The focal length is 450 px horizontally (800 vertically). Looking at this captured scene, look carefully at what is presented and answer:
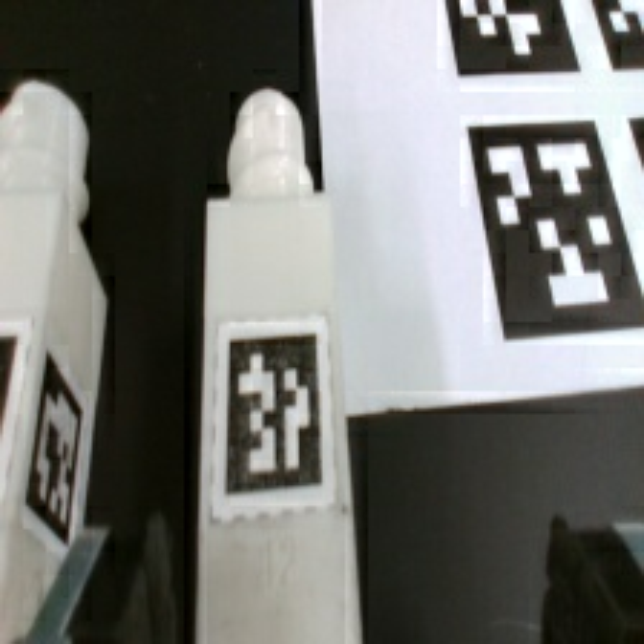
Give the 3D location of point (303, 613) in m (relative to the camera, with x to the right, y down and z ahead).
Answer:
(-0.004, 0.031, 0.085)

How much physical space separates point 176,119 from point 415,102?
0.276ft

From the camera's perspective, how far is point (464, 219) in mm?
150

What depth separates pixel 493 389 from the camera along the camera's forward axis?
133mm

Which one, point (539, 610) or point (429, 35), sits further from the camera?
point (429, 35)

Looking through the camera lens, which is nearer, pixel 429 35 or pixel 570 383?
pixel 570 383

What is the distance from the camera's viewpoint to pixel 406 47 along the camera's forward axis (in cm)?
17.2

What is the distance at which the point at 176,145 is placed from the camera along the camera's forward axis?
15.3cm

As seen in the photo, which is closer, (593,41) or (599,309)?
(599,309)

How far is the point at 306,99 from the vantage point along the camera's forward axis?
0.532ft

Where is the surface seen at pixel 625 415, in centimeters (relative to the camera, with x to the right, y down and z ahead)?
(8.8, 1.6, 13.4)

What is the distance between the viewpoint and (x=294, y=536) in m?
0.088

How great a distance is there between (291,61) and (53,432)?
10.5cm

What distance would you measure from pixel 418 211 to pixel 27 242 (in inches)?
4.31

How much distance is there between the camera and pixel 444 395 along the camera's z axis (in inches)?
5.20

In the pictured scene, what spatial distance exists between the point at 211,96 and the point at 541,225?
11.6 centimetres

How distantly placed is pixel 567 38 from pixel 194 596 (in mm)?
174

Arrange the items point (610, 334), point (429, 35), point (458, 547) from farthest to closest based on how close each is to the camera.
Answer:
point (429, 35), point (610, 334), point (458, 547)

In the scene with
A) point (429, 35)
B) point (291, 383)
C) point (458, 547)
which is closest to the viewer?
point (291, 383)

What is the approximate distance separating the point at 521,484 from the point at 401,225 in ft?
0.186

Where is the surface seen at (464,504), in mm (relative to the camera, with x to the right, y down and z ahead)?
(37, 29, 124)

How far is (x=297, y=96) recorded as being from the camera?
0.162 metres

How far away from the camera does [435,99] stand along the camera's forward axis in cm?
16.5
